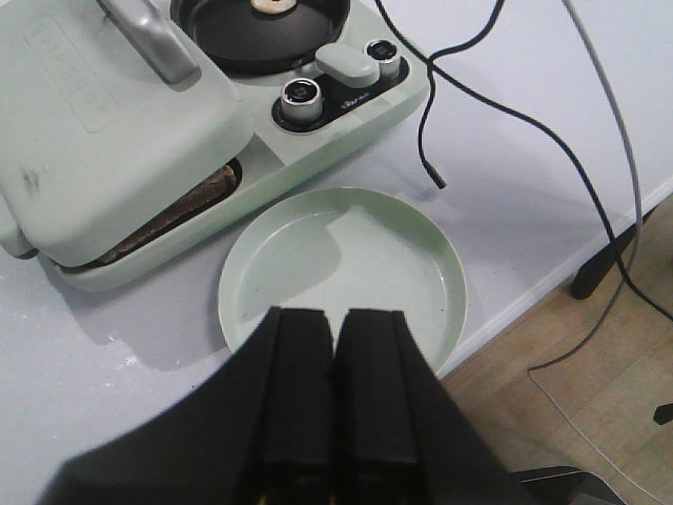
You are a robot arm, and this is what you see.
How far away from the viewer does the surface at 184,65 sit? Approximately 33.7 centimeters.
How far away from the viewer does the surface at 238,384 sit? Approximately 8.2 centimeters.
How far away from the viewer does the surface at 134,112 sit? Approximately 34.0 centimeters.
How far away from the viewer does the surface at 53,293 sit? Approximately 40.6 centimeters.
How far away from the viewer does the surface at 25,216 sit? Approximately 32.3 centimeters.
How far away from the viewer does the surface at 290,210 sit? Approximately 42.5 centimeters.
